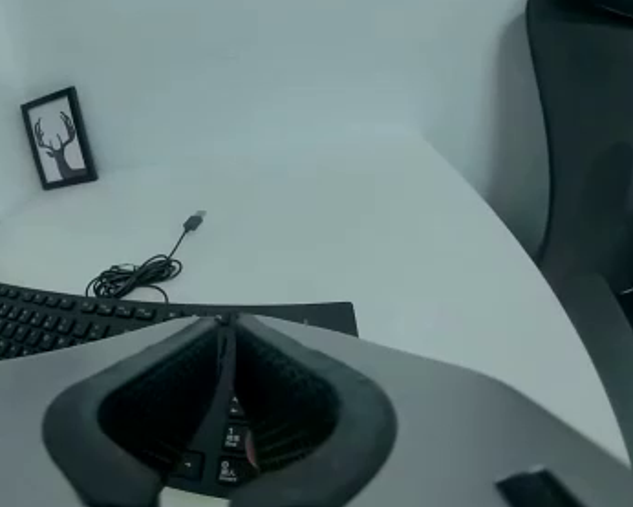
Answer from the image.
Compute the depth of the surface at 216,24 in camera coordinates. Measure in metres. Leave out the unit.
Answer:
0.301
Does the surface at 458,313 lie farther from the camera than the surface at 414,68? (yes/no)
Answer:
no
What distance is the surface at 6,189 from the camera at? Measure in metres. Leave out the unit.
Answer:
0.319
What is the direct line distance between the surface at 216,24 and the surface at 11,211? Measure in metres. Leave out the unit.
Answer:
0.558
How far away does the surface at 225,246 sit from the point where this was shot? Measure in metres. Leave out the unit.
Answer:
0.284
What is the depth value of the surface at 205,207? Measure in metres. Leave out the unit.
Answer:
0.334
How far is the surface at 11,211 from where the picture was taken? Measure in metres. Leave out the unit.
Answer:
0.341
